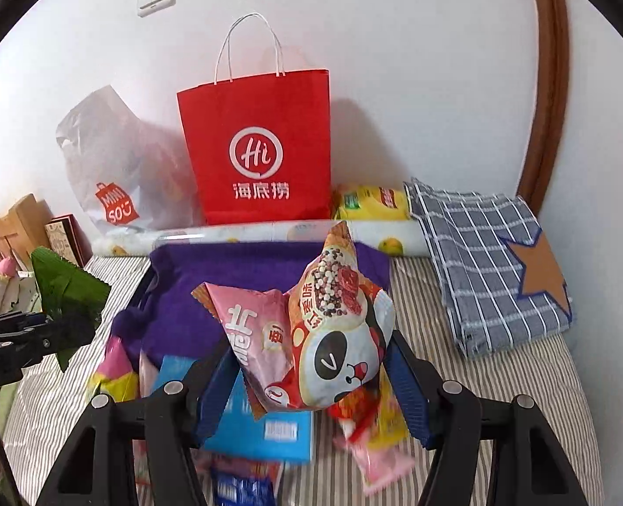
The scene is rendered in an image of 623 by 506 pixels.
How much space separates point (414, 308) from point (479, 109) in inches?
16.55

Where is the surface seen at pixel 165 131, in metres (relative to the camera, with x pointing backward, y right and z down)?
(-0.466, -0.306, -0.259)

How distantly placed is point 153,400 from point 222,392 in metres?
0.026

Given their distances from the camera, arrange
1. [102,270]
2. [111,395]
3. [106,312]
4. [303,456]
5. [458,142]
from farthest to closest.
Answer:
[458,142] → [102,270] → [106,312] → [111,395] → [303,456]

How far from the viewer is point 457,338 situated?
0.288 metres

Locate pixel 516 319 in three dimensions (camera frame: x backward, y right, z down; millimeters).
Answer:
(-278, 278, 86)

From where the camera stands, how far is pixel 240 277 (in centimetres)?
38.7

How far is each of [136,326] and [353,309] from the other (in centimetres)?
34.0

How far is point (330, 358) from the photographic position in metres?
0.083

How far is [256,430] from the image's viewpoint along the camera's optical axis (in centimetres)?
17.6

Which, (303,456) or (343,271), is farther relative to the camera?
(303,456)

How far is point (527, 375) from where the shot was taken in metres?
0.237

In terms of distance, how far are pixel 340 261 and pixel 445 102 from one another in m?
0.499

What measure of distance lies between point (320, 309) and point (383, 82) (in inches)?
18.68

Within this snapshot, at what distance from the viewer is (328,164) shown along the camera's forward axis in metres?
0.382

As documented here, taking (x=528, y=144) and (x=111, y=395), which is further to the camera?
(x=528, y=144)

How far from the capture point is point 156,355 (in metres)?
0.250

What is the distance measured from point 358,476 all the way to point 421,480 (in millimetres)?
64

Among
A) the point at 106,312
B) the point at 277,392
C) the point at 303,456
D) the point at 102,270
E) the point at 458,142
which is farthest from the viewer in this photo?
the point at 458,142

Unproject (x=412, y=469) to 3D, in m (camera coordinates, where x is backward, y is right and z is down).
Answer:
(-0.181, 0.097, 0.206)

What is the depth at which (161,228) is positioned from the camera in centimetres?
43.6

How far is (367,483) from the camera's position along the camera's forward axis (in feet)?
0.540

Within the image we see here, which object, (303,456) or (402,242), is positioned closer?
(303,456)
